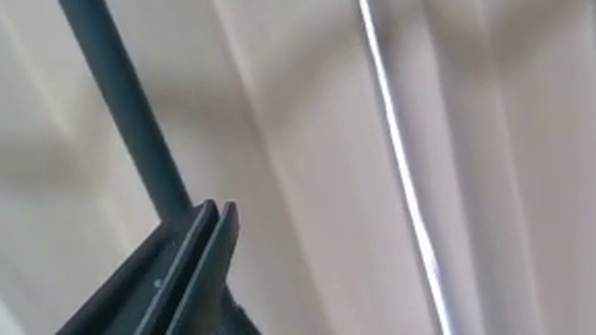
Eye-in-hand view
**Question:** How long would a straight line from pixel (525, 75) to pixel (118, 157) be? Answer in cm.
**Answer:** 37 cm

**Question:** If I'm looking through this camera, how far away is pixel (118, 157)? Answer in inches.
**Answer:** 23 in

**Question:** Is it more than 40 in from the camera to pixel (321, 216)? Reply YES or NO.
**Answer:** NO

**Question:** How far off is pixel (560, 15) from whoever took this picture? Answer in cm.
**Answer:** 58 cm

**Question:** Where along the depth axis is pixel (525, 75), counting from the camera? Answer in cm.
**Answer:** 62 cm

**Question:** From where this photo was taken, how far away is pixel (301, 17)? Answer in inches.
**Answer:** 23 in

